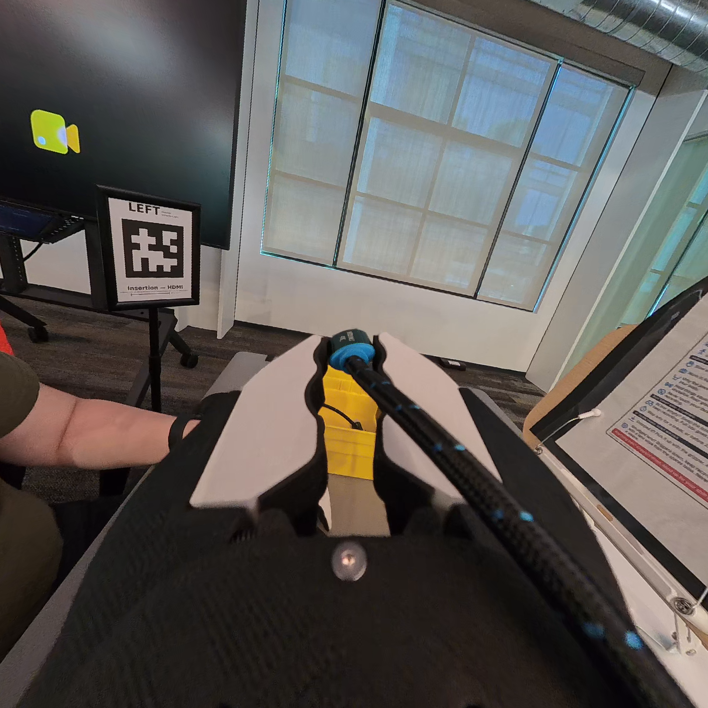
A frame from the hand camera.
[request] I want to know how far the dark wall screen near [115, 96] is from the camera. Roughly is fine.
[reply] 117 cm.
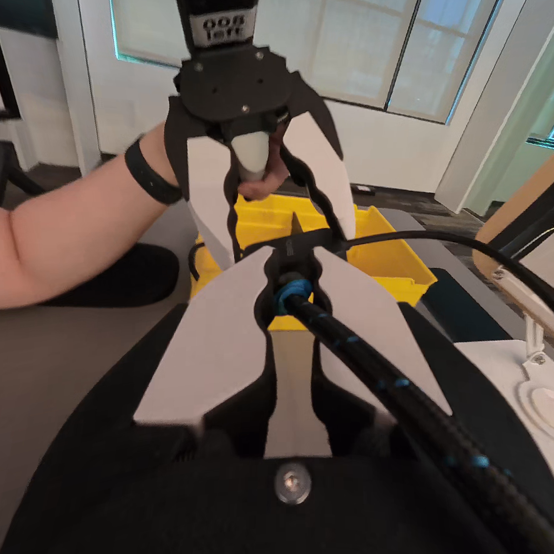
[request] I want to know how far the spot at pixel [365, 331] is from the camera. Roughly is fine.
[reply] 8 cm.
